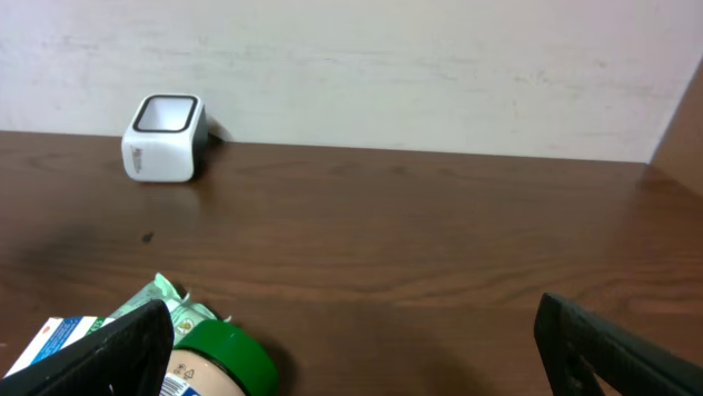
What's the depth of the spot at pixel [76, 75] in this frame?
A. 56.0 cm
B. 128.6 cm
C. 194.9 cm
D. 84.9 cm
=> A.
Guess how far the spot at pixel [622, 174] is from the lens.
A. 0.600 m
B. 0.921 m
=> A.
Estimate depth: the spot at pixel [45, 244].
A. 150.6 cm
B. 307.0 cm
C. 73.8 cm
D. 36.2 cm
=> D.
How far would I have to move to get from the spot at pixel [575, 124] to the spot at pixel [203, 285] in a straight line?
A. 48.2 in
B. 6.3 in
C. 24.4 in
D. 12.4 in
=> C.
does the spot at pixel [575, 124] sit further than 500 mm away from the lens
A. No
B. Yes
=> B.
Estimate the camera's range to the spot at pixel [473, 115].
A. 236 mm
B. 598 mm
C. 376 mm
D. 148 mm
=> B.
